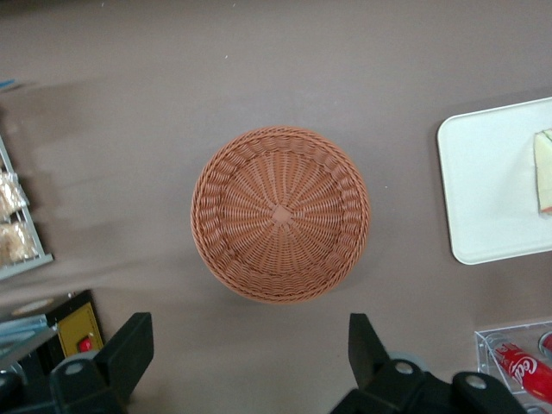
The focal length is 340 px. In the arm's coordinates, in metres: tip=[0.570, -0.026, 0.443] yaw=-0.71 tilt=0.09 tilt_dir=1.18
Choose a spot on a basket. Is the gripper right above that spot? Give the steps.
Basket: at (279, 214)
Where the gripper would land: (276, 220)
Gap right in the picture ≈ 0.006 m
Gap up in the picture ≈ 0.012 m
Picture right, in the arm's axes = (cos(yaw), sin(yaw)) = (cos(-0.71), sin(-0.71)) = (0.758, -0.652)
Picture up, in the arm's axes = (-sin(yaw), cos(yaw)) = (0.652, 0.758)
Move = gap right × picture right + gap up × picture up = 0.006 × (0.758, -0.652) + 0.012 × (0.652, 0.758) = (0.012, 0.005) m
Target = tip + move = (0.570, -0.026) + (0.012, 0.005) = (0.582, -0.021) m
Distance to move = √(0.012² + 0.005²) = 0.013 m
Lined up (within 0.02 m)? 0.013 < 0.02, so yes
